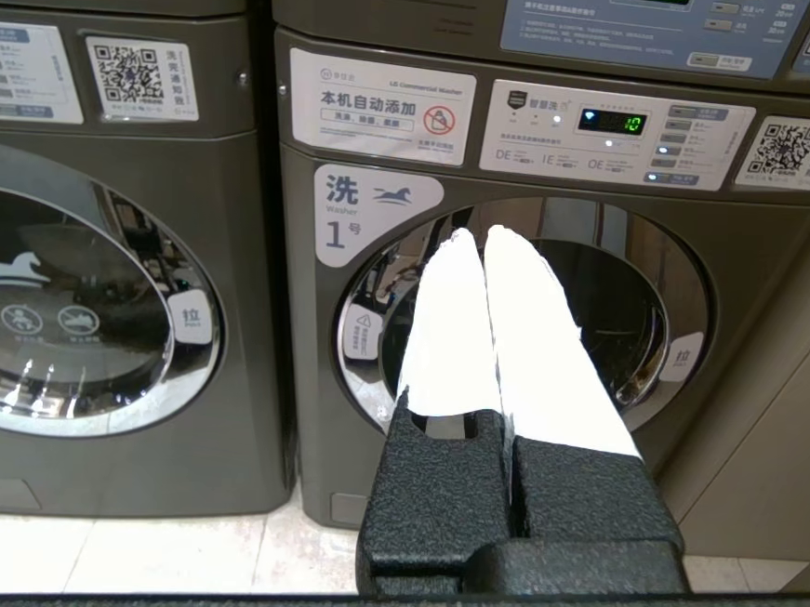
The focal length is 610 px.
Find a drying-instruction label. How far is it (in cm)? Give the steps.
Position in the image: (374, 108)
Edge pixels: (292, 95), (468, 122)
Span in pixels = √((468 − 292)² + (122 − 95)²) = 178 px
True span ≈ 18.8 cm
Distance from the camera = focal length × true span ÷ span in pixels = 610 × 18.8 ÷ 178 = 64.4 cm
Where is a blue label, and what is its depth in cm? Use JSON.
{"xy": [592, 13], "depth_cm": 56.1}
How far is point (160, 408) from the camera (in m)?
0.963
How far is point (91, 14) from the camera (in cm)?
58.1
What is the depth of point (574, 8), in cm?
55.9
